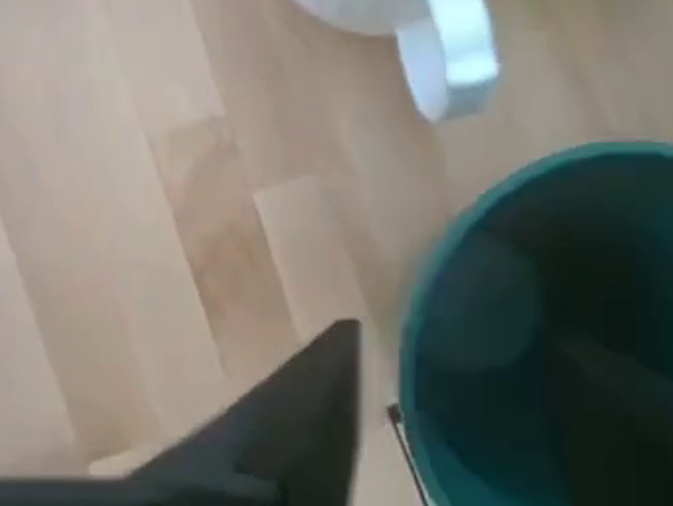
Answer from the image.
The spot at (541,74) — depth, in centimetres? ~24.2 cm
What depth would a depth sensor at the camera report for the spot at (261,420), in centimetres? ~7.0 cm
Find the distance between the spot at (541,74) and the spot at (537,491). (in centimetres) ~16.3 cm
For my depth test, please say which of the spot at (537,491) and the spot at (662,414) is the farther object. the spot at (537,491)
I'd like to know the distance between the spot at (261,420) and the spot at (149,230). (in centimetres) ~32.8 cm
Which one is more distant from the lens: the spot at (344,439) or the spot at (149,230)? the spot at (149,230)
